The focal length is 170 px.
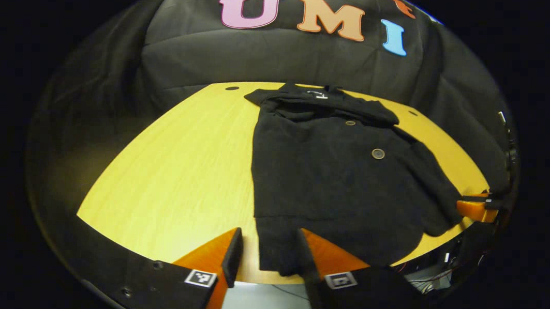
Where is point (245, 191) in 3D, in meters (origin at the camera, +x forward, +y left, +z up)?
(0.178, 0.033, -0.048)

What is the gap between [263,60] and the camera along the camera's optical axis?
0.620 m

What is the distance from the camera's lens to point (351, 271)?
0.197ft

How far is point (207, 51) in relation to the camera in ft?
1.862

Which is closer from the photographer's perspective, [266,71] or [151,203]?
[151,203]

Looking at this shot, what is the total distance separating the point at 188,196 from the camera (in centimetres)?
16.6

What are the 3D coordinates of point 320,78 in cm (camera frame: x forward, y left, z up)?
(67.6, -21.4, 40.7)

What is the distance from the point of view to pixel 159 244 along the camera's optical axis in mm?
109

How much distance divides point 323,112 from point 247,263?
329mm

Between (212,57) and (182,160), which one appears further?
(212,57)

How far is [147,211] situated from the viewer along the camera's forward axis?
139 mm

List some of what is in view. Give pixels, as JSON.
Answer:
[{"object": "garment", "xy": [334, 168]}]

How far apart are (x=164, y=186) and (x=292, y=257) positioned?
0.582 feet

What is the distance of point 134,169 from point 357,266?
1.019ft

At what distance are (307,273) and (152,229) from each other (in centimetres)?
16.0

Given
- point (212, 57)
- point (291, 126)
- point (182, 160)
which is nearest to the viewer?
point (182, 160)

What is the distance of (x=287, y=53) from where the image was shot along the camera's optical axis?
0.597 metres

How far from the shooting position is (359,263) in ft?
0.226
